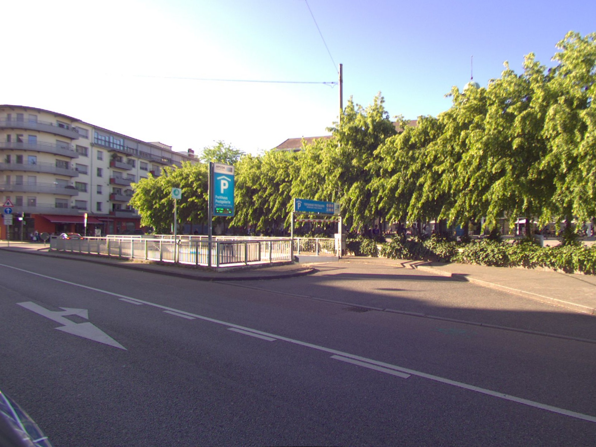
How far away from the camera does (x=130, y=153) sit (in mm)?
69805

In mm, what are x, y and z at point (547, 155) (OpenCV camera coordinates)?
(8402, -2246, 12373)

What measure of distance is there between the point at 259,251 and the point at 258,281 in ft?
10.0

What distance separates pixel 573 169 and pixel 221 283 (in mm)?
11823

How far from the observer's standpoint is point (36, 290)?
952 cm

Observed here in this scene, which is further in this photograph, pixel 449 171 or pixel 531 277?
pixel 449 171

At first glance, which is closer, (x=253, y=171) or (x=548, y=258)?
(x=548, y=258)

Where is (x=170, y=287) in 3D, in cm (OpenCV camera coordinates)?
(-362, 177, 1067)

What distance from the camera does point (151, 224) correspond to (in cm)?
3735

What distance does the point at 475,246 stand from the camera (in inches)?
592

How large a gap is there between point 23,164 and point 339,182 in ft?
172

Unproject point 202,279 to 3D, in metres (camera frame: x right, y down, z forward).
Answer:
(-3.16, 1.80, 12.33)

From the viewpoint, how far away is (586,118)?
10.1 meters

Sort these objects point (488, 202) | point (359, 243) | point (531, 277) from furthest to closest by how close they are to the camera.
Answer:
point (359, 243), point (488, 202), point (531, 277)

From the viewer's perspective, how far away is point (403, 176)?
16790 mm

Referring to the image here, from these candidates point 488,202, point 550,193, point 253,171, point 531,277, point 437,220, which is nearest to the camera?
point 531,277

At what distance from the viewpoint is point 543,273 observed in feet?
39.6

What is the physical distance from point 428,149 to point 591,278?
694 cm

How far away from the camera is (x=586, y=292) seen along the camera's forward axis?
857cm

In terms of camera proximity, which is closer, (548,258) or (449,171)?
(548,258)

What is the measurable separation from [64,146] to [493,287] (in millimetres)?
63264

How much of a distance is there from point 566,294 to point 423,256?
8481 mm

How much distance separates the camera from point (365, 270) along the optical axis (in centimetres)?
1424
